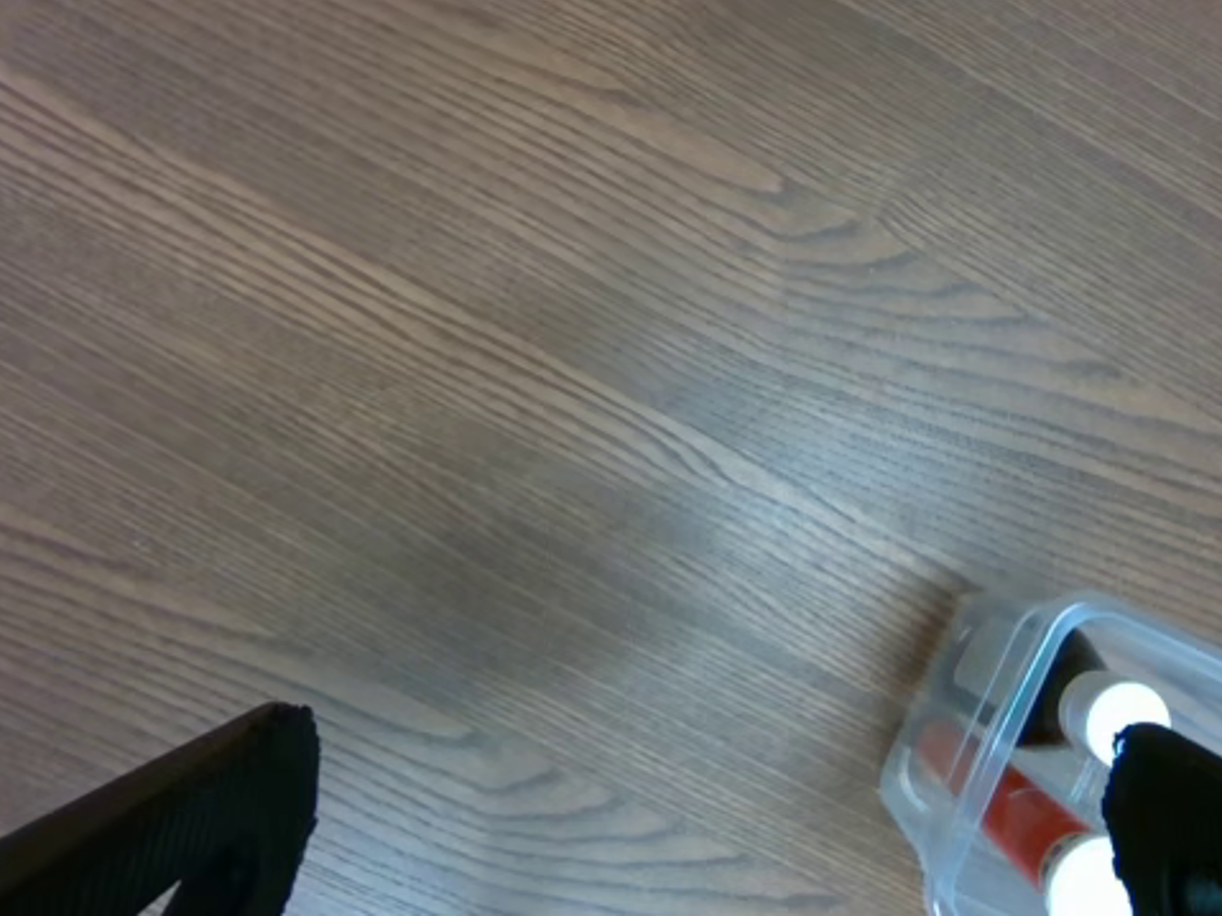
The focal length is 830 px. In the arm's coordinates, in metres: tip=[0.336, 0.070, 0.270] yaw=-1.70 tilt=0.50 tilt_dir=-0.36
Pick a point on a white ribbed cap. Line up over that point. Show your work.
White ribbed cap: pixel (1105, 702)
Spot straight below the gripper: (628, 551)
Offset right in the picture ≈ 0.155 m
Offset up in the picture ≈ -0.040 m
Picture right, in the arm's axes = (cos(yaw), sin(yaw)) = (cos(-1.70), sin(-1.70)) = (-0.129, -0.992)
Picture up, in the arm's axes = (-sin(yaw), cos(yaw)) = (0.992, -0.129)
Move = offset right · picture right + offset up · picture up = 0.155 · (-0.129, -0.992) + (-0.040) · (0.992, -0.129) = (-0.060, -0.149) m
New position = tip + move = (0.336, 0.070) + (-0.060, -0.149) = (0.276, -0.079) m
Distance to move = √((-0.060)² + (-0.149)²) = 0.161 m
Lined up to begin with (within 0.02 m)? 0.161 ≥ 0.02, so no
